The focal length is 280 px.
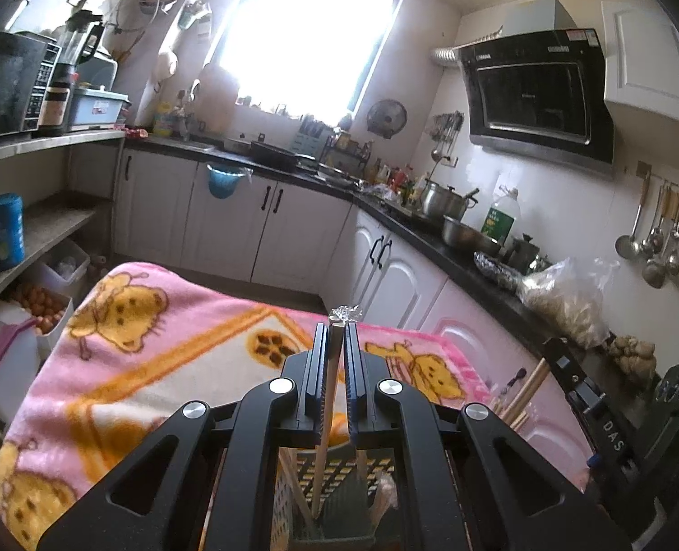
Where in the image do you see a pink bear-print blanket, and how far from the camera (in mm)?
(154, 340), 340 mm

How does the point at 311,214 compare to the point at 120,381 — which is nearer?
the point at 120,381

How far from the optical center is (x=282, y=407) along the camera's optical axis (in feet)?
0.244

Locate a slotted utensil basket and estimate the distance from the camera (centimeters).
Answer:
[370,469], 19.6 centimeters

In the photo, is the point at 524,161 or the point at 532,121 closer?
the point at 532,121

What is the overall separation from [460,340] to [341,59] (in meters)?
1.987

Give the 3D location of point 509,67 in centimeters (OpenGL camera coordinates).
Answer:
(78.5, 94.0, -81.8)

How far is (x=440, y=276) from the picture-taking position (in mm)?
798

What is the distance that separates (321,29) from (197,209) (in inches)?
62.58

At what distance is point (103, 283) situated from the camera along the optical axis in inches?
14.12

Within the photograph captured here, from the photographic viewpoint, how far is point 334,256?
1.557 meters

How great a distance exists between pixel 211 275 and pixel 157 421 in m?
1.315

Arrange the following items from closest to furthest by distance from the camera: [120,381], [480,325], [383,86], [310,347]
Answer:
[120,381] → [310,347] → [480,325] → [383,86]

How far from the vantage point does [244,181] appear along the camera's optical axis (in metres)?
1.230

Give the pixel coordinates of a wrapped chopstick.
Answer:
(330, 385)

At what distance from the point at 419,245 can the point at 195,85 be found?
1405mm

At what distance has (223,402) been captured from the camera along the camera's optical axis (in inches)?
12.07

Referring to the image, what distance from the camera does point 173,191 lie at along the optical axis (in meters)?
1.141

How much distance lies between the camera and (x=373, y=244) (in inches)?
47.13

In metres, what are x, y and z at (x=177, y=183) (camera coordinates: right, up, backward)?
(-0.783, 0.441, -1.131)
